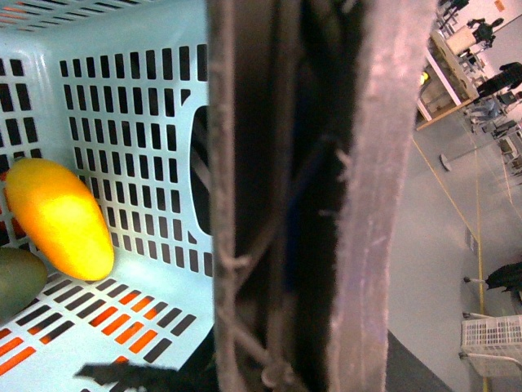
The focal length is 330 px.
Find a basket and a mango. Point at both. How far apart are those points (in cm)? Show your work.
Basket: pixel (121, 106), depth ≈ 26.1 cm
Mango: pixel (59, 216), depth ≈ 26.0 cm
Gap across the image ≈ 10.2 cm
Depth gap = 26.1 - 26.0 = 0.1 cm
Distance = √(gap across the image² + depth gap²) = √(10.2² + 0.1²) = 10.2 cm
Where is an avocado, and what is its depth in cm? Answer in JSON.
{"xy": [18, 278], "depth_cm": 25.1}
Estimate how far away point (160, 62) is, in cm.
23.5
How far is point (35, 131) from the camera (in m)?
0.285
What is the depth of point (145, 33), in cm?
22.9
